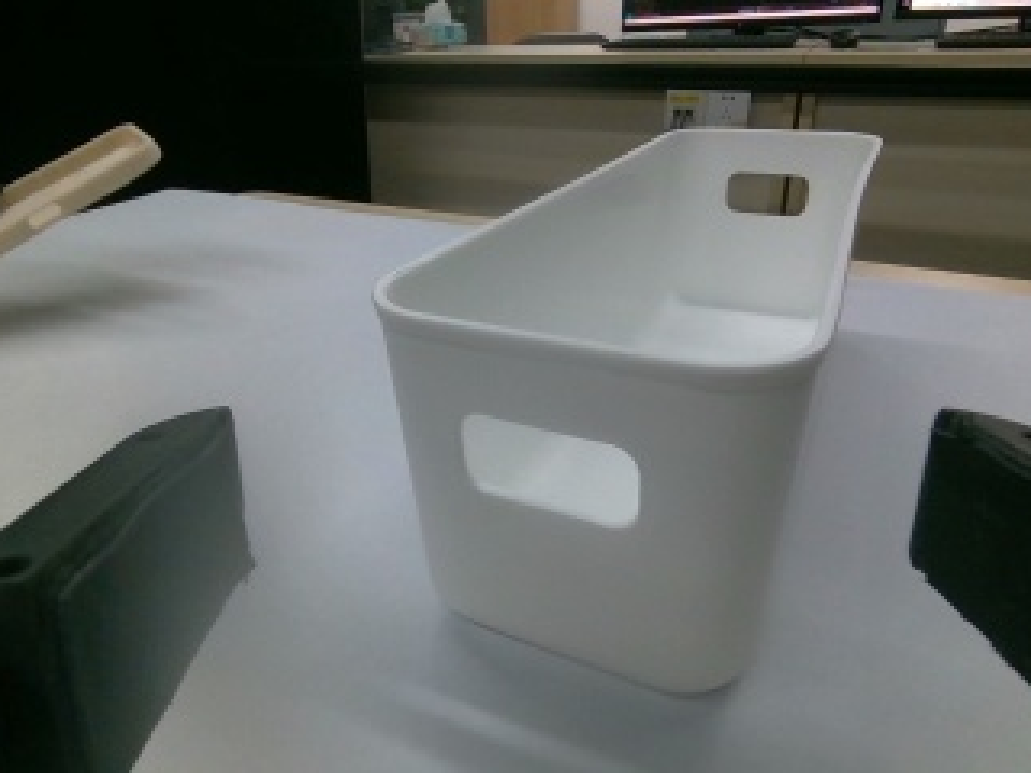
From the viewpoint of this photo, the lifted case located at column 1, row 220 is 39 cm away.
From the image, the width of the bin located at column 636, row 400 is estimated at 9 cm.
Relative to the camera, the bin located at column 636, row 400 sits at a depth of 13 cm.
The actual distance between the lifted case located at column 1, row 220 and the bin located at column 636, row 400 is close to 41 cm.
